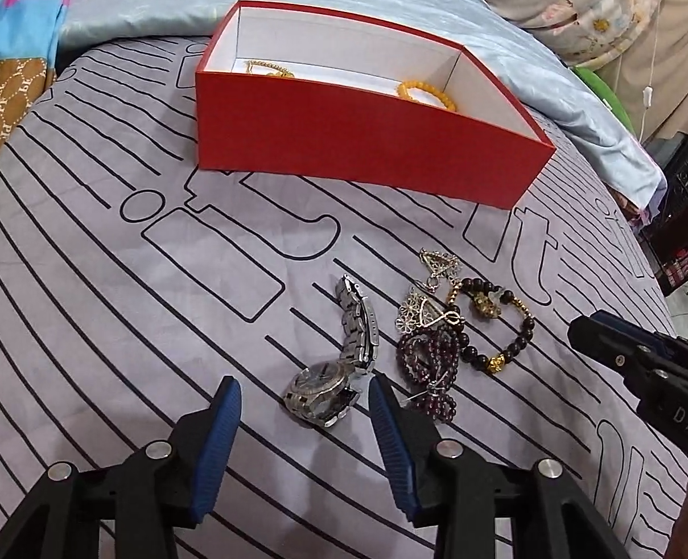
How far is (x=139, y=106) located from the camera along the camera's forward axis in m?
0.208

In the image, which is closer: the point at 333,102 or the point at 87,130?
the point at 333,102

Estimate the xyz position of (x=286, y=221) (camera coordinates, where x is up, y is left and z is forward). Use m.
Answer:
(0.031, 0.030, 0.184)

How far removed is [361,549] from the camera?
0.363 feet

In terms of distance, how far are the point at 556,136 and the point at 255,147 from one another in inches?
16.68

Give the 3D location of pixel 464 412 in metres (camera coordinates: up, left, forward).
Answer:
(-0.064, -0.061, 0.156)

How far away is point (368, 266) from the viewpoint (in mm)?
183

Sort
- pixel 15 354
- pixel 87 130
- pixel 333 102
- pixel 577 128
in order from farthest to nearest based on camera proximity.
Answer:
pixel 577 128 → pixel 87 130 → pixel 333 102 → pixel 15 354

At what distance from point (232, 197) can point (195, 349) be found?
0.295 ft

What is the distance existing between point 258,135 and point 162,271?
0.088 metres

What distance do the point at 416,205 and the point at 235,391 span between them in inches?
6.38

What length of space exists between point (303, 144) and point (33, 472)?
8.38 inches

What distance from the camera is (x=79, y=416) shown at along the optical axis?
0.344 feet

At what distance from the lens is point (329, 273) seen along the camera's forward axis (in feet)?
0.574

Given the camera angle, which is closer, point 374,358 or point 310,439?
point 310,439

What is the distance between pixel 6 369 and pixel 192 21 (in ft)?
1.176

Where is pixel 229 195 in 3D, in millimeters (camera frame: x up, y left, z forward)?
(48, 63, 184)

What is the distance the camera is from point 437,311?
7.05 inches

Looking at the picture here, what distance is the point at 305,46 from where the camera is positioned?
28.2cm

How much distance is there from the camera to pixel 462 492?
0.204 feet

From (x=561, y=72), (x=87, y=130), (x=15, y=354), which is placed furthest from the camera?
(x=561, y=72)

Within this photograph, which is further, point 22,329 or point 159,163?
point 159,163

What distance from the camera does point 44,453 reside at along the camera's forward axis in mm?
90
